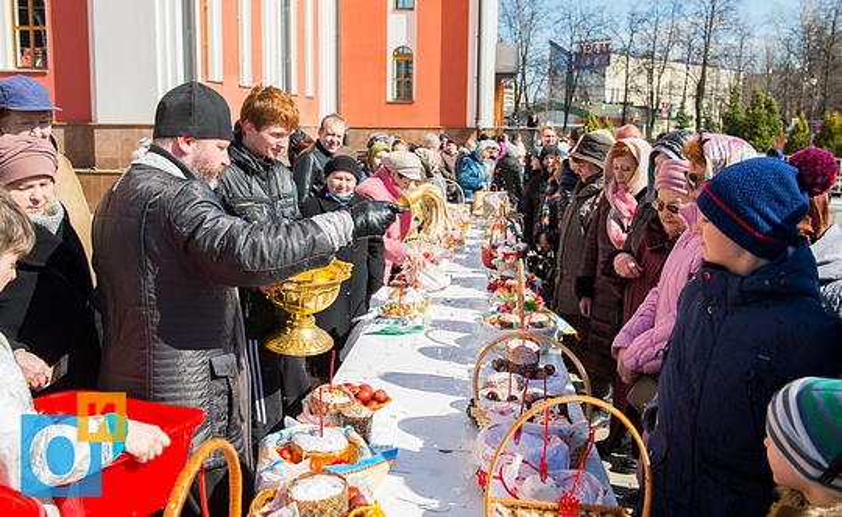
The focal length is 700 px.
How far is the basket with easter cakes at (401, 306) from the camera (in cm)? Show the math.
Edge pixels: (379, 307), (429, 307)
Physical size ~ 26.5 cm
Apparent size = 429 - 379 = 50 px
Depth = focal length * physical size / apparent size = 700 * 26.5 / 50 = 371.0 cm
